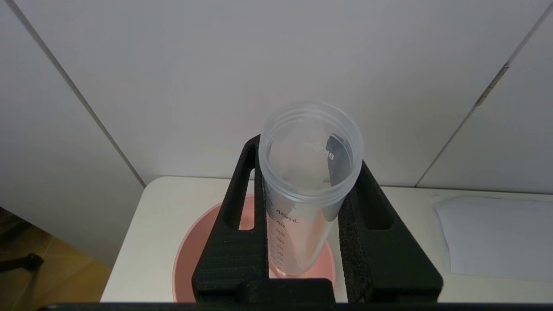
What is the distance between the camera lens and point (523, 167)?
1.140ft

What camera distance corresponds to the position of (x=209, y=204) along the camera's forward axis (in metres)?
0.38

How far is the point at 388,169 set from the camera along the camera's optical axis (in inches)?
14.57

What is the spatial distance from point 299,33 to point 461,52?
0.447ft

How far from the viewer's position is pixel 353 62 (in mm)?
243

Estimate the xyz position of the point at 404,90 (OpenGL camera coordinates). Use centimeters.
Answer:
(12.4, 6.0, -26.4)

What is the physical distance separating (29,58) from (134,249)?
23.2 centimetres

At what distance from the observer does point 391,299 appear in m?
0.06

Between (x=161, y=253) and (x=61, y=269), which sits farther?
(x=61, y=269)

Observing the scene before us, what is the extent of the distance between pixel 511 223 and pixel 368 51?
1.011ft

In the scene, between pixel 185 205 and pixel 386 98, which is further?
pixel 185 205

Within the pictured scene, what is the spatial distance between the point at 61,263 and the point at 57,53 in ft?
3.91

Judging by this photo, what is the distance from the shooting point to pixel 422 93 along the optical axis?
0.871 feet

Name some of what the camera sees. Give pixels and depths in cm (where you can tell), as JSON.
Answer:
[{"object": "emptied test tube", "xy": [308, 181]}, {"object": "pink bowl", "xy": [185, 255], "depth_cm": 27.4}]

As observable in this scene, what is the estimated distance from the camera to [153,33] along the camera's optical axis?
0.749ft

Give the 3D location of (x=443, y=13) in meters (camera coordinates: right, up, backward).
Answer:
(0.127, 0.105, -0.206)

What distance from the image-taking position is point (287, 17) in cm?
21.4

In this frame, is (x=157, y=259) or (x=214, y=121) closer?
(x=214, y=121)
